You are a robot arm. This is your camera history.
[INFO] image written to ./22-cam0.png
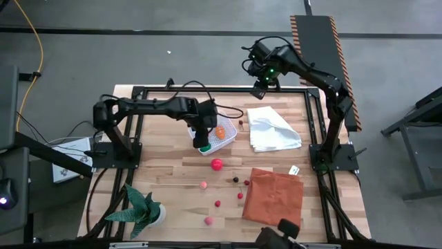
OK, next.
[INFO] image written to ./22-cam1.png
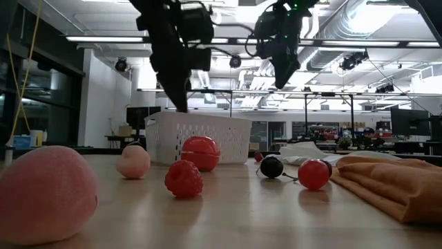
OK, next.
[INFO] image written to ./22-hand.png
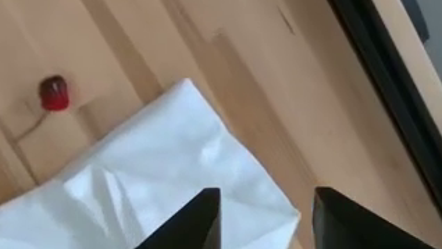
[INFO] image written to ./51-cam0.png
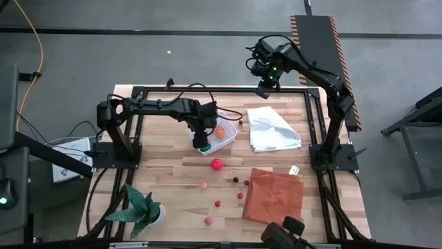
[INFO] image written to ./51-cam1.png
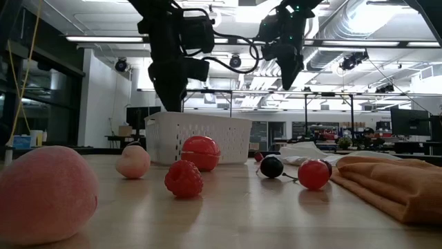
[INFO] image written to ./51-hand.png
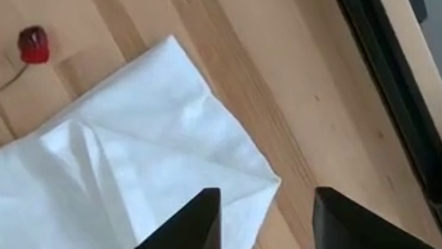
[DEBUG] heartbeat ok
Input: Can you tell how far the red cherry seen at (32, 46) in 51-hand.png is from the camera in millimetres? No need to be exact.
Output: 274 millimetres
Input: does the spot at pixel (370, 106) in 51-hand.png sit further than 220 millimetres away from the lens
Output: yes
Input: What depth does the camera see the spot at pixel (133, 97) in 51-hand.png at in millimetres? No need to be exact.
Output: 287 millimetres
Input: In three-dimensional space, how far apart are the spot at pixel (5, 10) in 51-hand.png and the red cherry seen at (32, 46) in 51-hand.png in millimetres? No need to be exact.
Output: 36 millimetres
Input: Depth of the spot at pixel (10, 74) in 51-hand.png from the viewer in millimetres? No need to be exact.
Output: 294 millimetres
